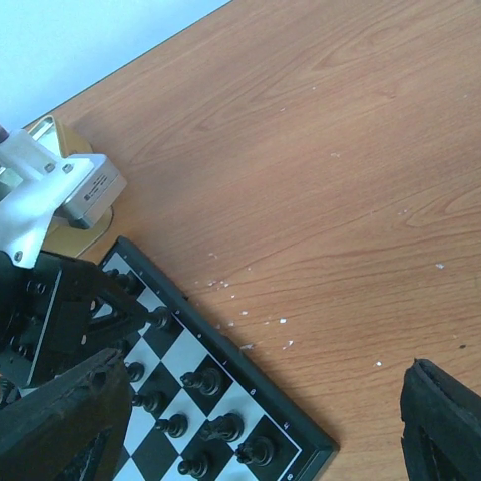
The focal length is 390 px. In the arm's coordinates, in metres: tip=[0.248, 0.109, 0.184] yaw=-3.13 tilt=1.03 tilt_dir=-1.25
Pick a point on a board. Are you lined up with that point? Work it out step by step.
Board: pixel (188, 346)
Where the gripper would land if lowered vertically: (403, 411)
Error right in the picture ≈ -0.149 m
Error up in the picture ≈ 0.050 m
Picture right, in the arm's axes = (cos(yaw), sin(yaw)) = (cos(-3.13), sin(-3.13)) = (-1.000, -0.012)
Picture up, in the arm's axes = (-sin(yaw), cos(yaw)) = (0.012, -1.000)
Move = error right * picture right + error up * picture up = -0.149 * (-1.000, -0.012) + 0.050 * (0.012, -1.000) = (0.150, -0.048) m
Goal = tip + move = (0.248, 0.109) + (0.150, -0.048) = (0.398, 0.061) m
Distance to move = sqrt(0.150^2 + (-0.048)^2) = 0.157 m
Lined up (within 0.02 m)? 0.157 >= 0.02, so no
